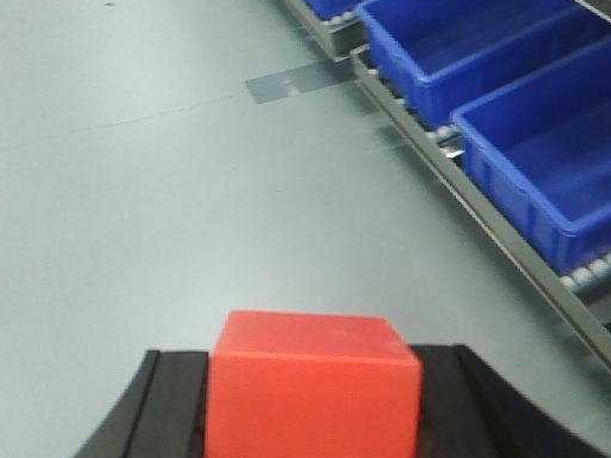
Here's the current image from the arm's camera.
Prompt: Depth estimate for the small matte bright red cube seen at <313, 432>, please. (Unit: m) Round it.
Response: 0.1 m

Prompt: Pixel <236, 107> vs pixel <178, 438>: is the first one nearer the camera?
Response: No

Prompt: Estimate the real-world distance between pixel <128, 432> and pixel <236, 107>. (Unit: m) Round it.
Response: 1.6 m

